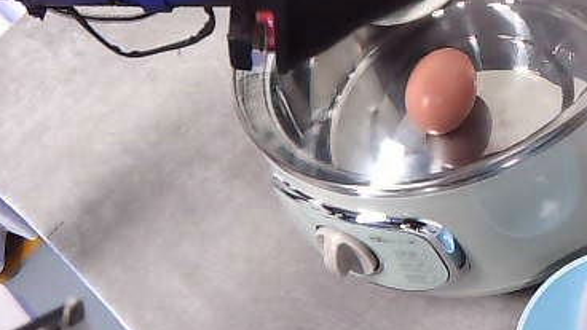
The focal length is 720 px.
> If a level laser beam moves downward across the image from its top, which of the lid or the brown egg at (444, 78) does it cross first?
The lid
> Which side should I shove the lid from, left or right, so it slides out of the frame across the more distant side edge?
Right
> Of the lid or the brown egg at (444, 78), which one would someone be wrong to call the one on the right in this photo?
The brown egg
